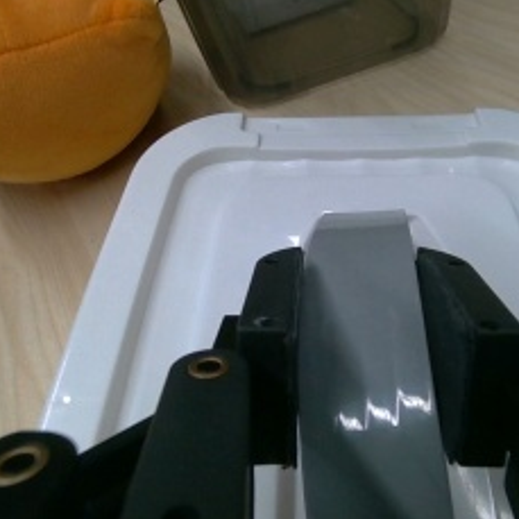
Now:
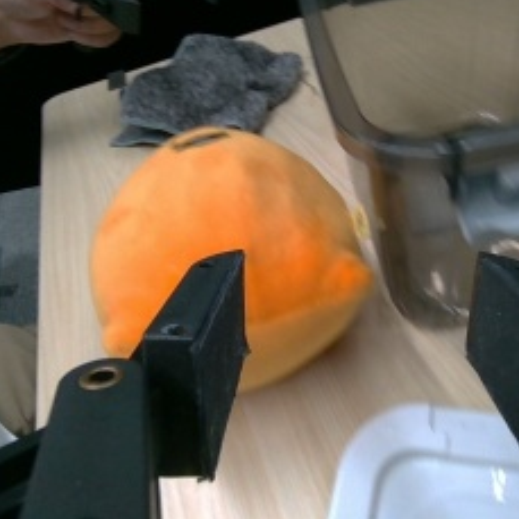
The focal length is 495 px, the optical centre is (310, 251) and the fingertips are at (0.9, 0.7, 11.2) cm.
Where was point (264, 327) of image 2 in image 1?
[25, 57]
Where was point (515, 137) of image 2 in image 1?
out of view
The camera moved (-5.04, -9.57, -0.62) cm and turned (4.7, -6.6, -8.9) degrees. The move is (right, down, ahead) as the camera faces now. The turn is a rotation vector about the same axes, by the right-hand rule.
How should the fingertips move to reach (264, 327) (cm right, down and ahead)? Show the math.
In image 1: (25, 57)
Lens distortion: small
Corrected for the turn = (25, 57) rotated by (-4.7, 6.6, 8.9) degrees = (130, 77)
Shift in y = 77 - 327 = -250 px
Pixels from centre = 77 - 251 = -174 px
Depth = (focal length · move down - pixels from centre · move ahead) / shift = (495 · (-9.57) - (-174) · (-0.62)) / (-250) = (-4737.15 - 107.88) / (-250) = -4845.03 / (-250) = 19.4 cm
Right of the camera = (x - centre x) · depth / focal length = (264 - 310) · 19.4 / 495 = -1.8 cm
Down from the camera = (y - centre y) · depth / focal length = (327 - 251) · 19.4 / 495 = 3.0 cm
From the fingertips = (right, down, depth) - fingertips = (-1.8, 3.0, 19.4) - (0.9, 0.7, 11.2) = (-2.7, 2.3, 8.2) cm
Between the fingers? no
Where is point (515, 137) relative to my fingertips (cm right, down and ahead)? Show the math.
In image 1: out of view, so can't triangulate
Depth ≈ 16.0 cm
Right of the camera = (x - centre x) · depth / focal length = (515 - 310) · 16.0 / 495 = 6.6 cm
Down from the camera = (y - centre y) · depth / focal length = (137 - 251) · 16.0 / 495 = -3.7 cm
From the fingertips = (right, down, depth) - fingertips = (6.6, -3.7, 16.0) - (0.9, 0.7, 11.2) = (5.7, -4.4, 4.8) cm
Between the fingers? no
